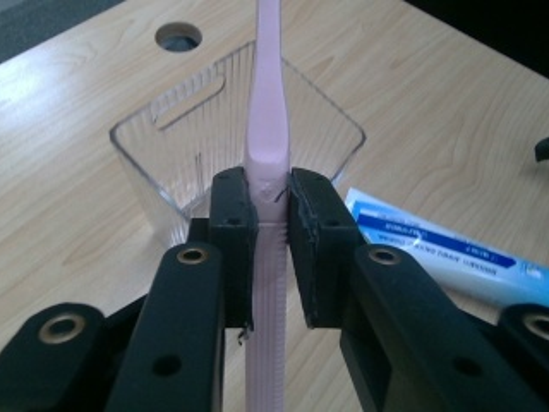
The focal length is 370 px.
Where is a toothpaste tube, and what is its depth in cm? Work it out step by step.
Position in the image: (472, 268)
Edge pixels: (466, 293), (484, 246)
Span in the image = sqrt((484 - 466)^2 + (293 - 246)^2) = 50 px
Actual span ≈ 3.5 cm
Distance = focal length * actual span / span in the image = 370 * 3.5 / 50 = 25.9 cm
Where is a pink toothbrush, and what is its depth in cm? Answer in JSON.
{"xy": [266, 133], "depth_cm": 9.9}
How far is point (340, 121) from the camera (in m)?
0.21
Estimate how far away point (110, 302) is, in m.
0.26
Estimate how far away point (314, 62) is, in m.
0.39
